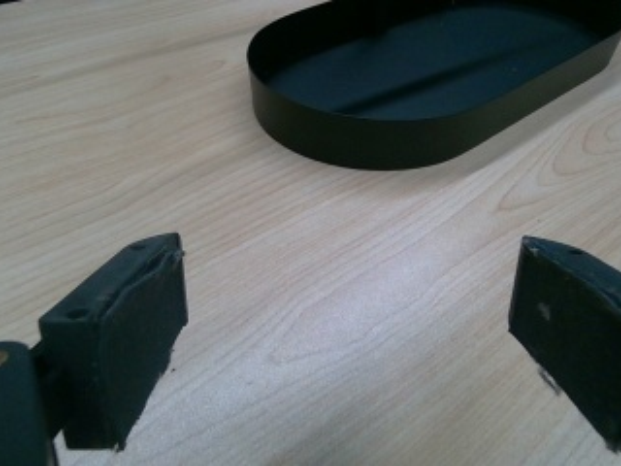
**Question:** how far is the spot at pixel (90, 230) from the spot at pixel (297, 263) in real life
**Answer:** 9.8 centimetres

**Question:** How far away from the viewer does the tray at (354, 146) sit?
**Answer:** 21.1 centimetres

